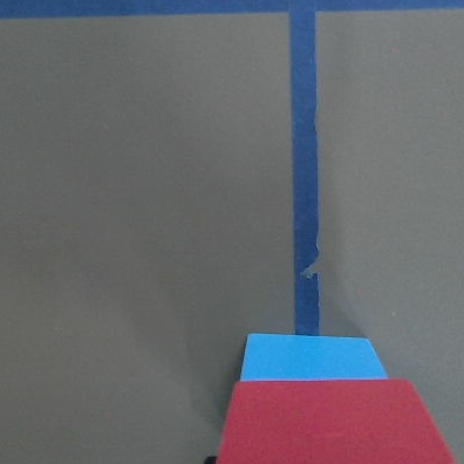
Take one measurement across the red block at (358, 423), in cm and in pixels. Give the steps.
Physical size ≈ 5.0 cm
Edge pixels: (225, 423), (434, 423)
Apparent size = 434 − 225 = 209 px
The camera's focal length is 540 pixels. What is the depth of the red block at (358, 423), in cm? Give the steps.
Distance from the camera = focal length × physical size / apparent size = 540 × 5.0 / 209 = 12.9 cm
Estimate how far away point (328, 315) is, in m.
0.21
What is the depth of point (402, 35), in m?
0.21
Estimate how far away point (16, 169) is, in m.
0.21
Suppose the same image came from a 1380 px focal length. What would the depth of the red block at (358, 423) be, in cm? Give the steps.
Distance from the camera = focal length × physical size / apparent size = 1380 × 5.0 / 209 = 33.0 cm
